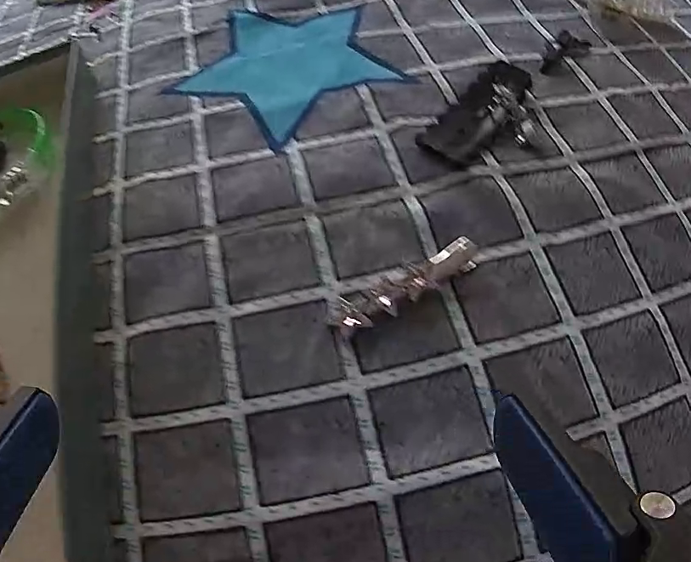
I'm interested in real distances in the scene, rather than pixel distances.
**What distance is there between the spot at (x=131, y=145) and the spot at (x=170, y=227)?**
6.1 centimetres.

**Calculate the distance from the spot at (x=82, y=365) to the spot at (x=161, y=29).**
23.1 centimetres.

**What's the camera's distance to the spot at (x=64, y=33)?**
30.6 centimetres.

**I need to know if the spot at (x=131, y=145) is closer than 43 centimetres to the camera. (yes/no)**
Yes.

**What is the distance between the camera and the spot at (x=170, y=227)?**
21.7 centimetres.

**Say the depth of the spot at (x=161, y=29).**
29.5 centimetres.

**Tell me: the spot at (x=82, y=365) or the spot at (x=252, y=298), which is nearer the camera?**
The spot at (x=82, y=365).

